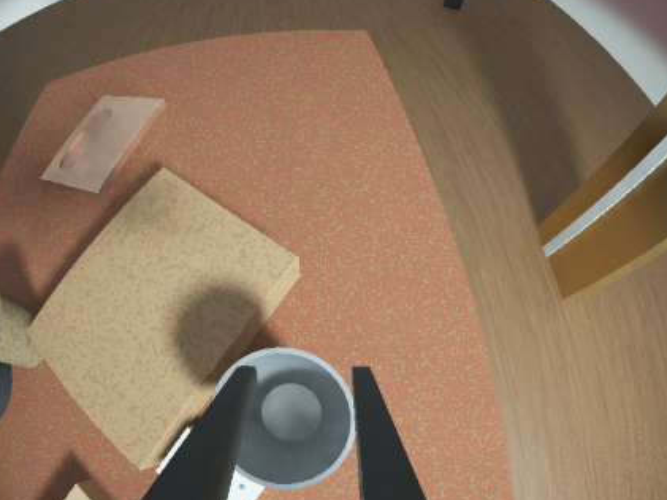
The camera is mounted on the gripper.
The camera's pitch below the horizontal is 64 deg.
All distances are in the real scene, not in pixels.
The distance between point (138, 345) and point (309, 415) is 143 mm.
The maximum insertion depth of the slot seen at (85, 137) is 5 mm.
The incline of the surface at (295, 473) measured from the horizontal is 83 deg.
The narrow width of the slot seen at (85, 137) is 36 mm.
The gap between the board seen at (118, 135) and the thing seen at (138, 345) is 78 mm.
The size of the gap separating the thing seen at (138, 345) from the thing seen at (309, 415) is 29 mm.
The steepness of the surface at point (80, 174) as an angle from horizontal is 1 deg.
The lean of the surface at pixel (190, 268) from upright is 90 deg.
